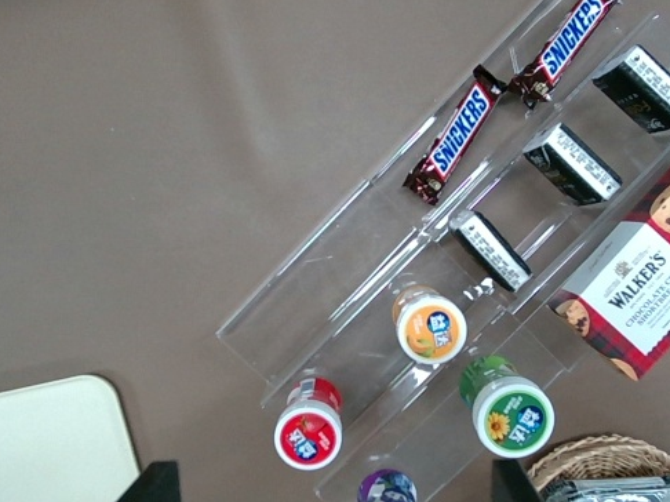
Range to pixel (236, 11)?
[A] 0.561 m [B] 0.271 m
A
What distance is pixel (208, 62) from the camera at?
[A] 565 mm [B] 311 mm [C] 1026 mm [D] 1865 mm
A
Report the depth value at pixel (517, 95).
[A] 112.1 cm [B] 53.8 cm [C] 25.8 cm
B
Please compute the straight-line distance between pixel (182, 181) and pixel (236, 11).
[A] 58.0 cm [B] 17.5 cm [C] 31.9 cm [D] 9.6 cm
B
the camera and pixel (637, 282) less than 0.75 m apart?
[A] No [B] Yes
B
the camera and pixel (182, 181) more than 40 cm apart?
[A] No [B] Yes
B
